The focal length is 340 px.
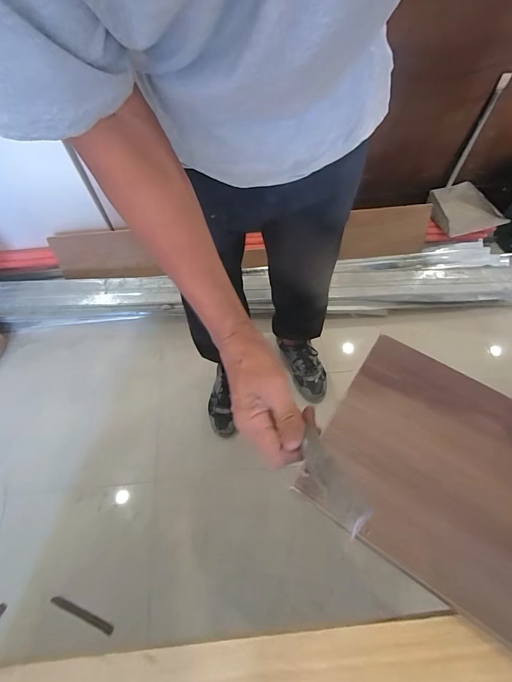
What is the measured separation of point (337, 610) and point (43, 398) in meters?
1.135

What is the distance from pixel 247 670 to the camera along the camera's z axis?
22.8cm

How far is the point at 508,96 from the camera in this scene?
109.2 centimetres

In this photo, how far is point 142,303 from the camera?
1210mm

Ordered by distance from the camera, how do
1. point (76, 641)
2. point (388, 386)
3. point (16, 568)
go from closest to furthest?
point (388, 386), point (76, 641), point (16, 568)

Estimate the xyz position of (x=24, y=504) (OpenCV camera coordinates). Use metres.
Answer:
(-0.716, 0.506, 1.042)

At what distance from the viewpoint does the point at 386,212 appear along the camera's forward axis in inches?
52.00

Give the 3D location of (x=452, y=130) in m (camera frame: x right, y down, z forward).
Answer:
(0.680, -0.728, 1.164)

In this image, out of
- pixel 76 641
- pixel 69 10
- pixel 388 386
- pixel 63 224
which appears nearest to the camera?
pixel 69 10

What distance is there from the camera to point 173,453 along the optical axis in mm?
1079

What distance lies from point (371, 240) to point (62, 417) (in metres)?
1.339

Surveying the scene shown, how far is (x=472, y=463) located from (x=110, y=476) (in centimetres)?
106.1

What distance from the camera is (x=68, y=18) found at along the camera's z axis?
0.219m

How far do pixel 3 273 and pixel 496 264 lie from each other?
191.3 centimetres

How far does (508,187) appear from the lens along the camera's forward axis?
137.4 cm

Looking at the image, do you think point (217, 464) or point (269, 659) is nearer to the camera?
point (269, 659)

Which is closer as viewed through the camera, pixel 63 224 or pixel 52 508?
pixel 52 508

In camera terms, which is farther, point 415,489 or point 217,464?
point 217,464

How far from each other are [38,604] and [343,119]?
4.263 feet

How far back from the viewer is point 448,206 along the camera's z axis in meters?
1.365

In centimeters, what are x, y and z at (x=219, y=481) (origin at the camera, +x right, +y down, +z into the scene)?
(-11.2, 43.3, 104.2)

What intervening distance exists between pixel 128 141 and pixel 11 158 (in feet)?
3.762

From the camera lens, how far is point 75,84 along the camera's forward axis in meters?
0.246
